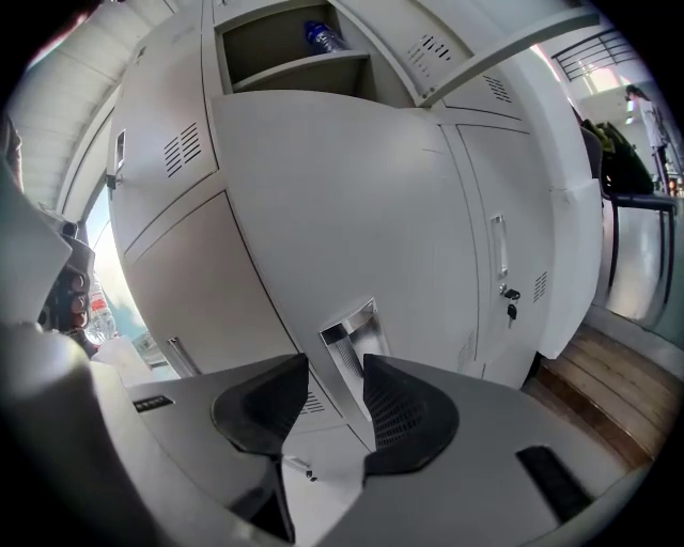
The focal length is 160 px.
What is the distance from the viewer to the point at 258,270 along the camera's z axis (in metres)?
0.184

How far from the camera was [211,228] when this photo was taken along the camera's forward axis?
167mm

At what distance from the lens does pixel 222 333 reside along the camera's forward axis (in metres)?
0.199

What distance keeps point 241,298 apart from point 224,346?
0.093m

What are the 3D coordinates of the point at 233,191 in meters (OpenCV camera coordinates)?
(-0.122, -0.094, 0.155)

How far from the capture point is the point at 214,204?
0.528 feet

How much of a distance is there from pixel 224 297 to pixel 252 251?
0.077m

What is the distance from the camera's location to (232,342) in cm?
20.3

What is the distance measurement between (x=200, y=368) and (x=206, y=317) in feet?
0.402

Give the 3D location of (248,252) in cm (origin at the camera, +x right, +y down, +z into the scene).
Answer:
(-11.0, -2.5, 17.9)

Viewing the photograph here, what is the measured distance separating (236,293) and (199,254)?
73 millimetres

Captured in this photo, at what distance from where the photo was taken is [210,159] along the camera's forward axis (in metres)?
0.147

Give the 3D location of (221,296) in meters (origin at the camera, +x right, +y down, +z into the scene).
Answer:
(-0.157, 0.031, 0.188)

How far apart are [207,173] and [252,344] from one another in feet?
0.783

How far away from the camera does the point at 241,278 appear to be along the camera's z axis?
0.605 feet

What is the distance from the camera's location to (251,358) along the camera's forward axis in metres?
0.211

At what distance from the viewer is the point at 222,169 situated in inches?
5.92

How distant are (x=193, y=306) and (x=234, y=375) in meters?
0.210
